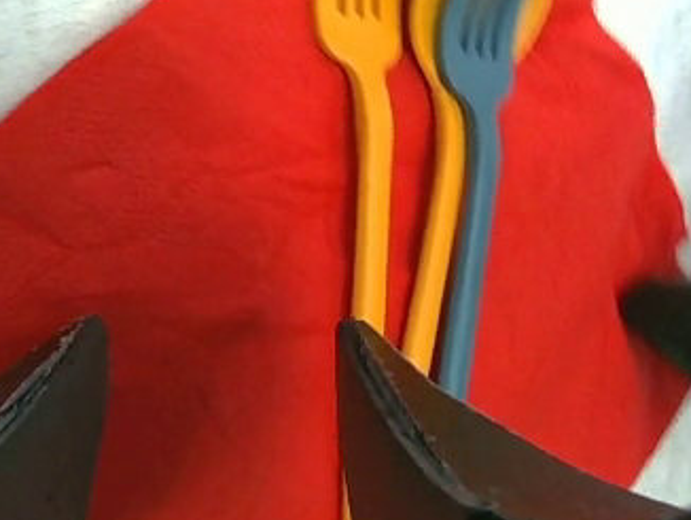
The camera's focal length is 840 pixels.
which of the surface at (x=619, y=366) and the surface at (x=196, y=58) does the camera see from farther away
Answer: the surface at (x=619, y=366)
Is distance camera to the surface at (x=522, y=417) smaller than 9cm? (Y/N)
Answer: N
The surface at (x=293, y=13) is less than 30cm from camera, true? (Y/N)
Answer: Y
